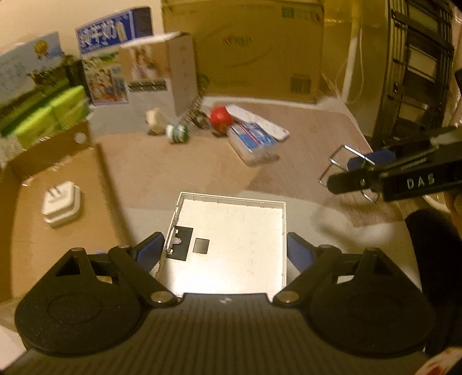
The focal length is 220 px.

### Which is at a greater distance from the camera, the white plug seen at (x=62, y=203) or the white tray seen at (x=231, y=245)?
white plug

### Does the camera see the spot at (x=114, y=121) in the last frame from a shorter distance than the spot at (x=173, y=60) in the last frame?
No

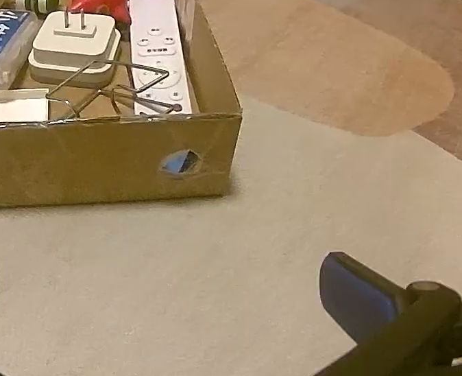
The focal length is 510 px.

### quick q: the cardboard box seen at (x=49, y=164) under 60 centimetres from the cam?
Yes

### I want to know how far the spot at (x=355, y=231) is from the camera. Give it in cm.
31.2

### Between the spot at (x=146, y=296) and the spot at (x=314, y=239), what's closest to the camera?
spot at (x=146, y=296)

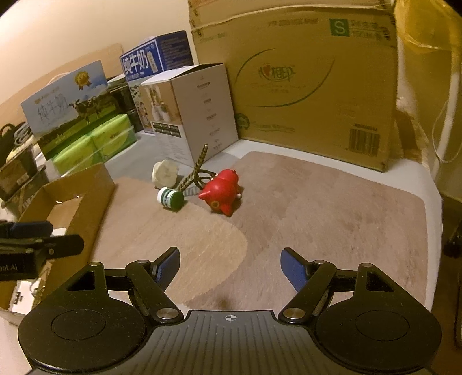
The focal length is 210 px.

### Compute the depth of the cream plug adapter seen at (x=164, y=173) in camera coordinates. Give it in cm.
36.8

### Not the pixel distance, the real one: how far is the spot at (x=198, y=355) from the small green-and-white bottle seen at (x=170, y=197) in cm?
29.2

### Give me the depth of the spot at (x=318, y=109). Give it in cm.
32.2

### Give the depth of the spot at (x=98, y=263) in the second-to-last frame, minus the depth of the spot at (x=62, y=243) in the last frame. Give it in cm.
13.5

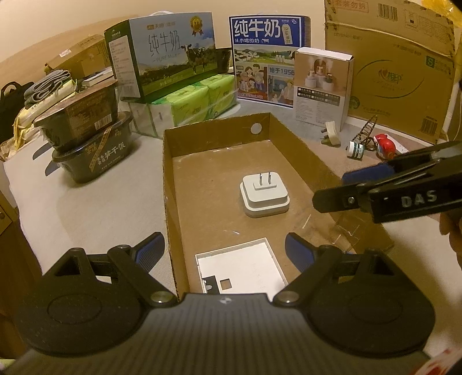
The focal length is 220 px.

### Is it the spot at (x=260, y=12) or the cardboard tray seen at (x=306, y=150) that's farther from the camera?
spot at (x=260, y=12)

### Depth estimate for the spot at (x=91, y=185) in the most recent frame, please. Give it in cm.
38.2

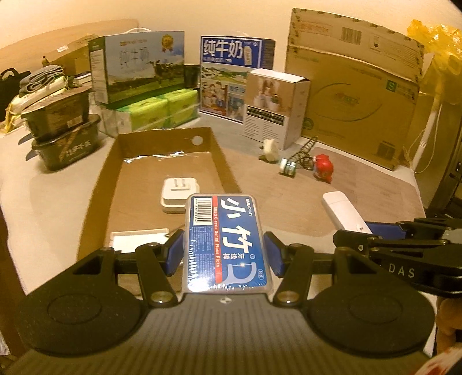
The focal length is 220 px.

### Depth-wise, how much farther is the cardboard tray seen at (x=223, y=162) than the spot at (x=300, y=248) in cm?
28.7

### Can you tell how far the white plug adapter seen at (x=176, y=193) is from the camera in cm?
33.7

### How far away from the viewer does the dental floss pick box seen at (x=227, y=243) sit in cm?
13.0

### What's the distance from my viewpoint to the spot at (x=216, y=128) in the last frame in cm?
62.2

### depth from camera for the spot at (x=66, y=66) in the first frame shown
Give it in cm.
44.3

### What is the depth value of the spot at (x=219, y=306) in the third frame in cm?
20.8

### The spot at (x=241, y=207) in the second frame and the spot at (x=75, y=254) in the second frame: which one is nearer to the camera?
spot at (x=75, y=254) in the second frame

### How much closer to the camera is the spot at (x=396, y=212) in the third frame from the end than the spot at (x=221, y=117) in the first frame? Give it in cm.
13.0

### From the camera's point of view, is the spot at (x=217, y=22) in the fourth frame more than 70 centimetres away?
Yes

